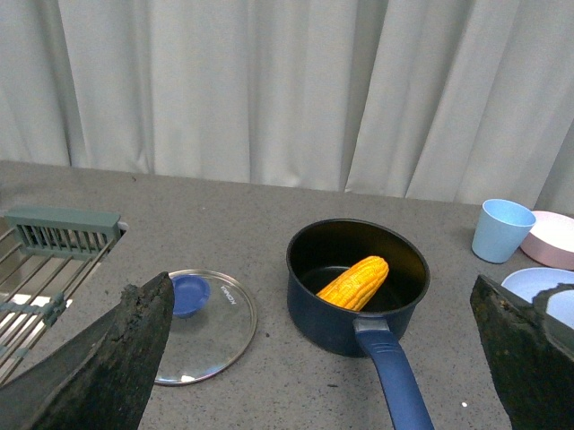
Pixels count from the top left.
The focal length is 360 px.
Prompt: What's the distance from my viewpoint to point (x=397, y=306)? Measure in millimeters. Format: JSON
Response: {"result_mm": 468}

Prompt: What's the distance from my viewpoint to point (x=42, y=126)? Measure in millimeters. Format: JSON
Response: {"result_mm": 726}

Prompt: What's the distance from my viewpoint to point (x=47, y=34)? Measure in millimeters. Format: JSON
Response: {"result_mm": 643}

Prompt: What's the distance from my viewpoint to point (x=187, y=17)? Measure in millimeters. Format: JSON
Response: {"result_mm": 588}

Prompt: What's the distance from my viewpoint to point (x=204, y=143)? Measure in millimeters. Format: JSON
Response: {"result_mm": 712}

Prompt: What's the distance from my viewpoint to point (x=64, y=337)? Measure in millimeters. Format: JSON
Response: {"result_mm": 417}

